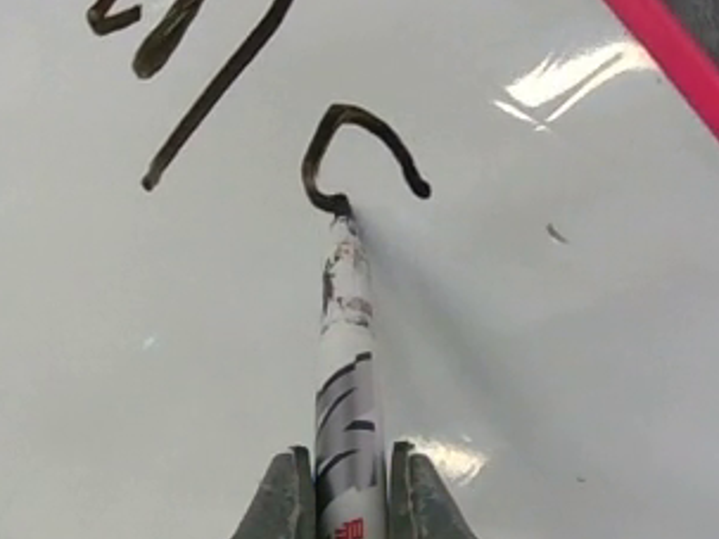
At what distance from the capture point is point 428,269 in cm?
17.9

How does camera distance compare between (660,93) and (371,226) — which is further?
(371,226)

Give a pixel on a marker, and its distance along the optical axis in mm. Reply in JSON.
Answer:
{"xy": [347, 357], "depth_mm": 148}

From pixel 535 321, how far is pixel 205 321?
2.68 inches

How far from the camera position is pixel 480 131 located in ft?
0.557

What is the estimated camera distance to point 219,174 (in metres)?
0.194

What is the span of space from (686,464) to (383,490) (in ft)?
0.221

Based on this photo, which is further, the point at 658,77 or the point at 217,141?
the point at 217,141

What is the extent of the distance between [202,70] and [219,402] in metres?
0.065

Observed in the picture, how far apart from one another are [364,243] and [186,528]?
82mm

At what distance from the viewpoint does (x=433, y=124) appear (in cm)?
17.3

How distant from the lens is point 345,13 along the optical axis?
0.176m

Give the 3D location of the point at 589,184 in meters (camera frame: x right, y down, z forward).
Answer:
(0.037, -0.013, 0.164)

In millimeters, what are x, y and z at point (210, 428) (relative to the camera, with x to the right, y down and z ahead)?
(-31, 33, 210)

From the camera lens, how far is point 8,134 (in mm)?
216

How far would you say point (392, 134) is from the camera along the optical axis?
177 millimetres

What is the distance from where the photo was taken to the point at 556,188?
0.167 m

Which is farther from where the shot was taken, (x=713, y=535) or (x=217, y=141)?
(x=217, y=141)
